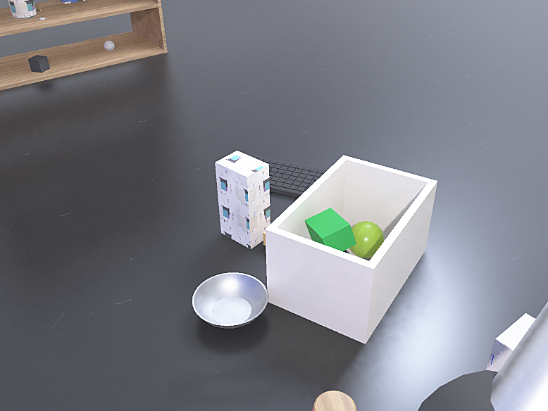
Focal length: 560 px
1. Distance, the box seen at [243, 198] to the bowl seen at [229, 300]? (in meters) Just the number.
0.205
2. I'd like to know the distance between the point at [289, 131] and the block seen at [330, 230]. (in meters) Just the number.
0.708
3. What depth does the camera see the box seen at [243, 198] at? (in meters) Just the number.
1.119
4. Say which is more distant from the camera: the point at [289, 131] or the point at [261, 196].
point at [289, 131]
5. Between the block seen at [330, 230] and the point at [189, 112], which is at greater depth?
point at [189, 112]
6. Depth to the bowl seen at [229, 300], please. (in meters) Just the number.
1.052
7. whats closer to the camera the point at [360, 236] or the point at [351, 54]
point at [360, 236]
